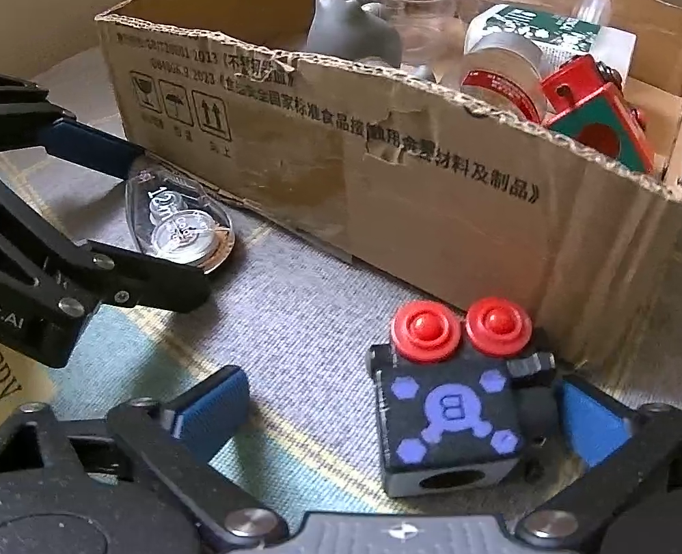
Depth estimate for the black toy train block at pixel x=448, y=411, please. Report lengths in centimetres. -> 12.3
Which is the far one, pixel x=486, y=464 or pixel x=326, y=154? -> pixel x=326, y=154
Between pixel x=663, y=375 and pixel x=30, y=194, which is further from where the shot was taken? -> pixel x=30, y=194
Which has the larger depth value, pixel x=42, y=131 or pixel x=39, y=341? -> pixel x=42, y=131
